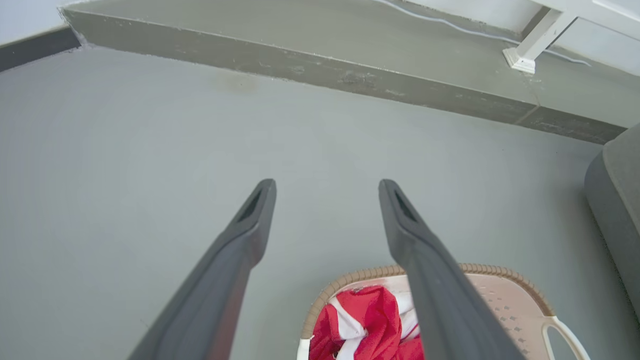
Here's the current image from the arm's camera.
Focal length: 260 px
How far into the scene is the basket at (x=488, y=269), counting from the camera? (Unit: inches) 11.4 inches
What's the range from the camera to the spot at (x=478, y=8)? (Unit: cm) 72.9 centimetres
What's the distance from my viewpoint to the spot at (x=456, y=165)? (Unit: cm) 53.2 centimetres
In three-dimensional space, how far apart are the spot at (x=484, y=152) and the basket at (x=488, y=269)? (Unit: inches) 14.4 inches
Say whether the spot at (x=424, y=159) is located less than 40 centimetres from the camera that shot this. No
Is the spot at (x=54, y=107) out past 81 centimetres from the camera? No
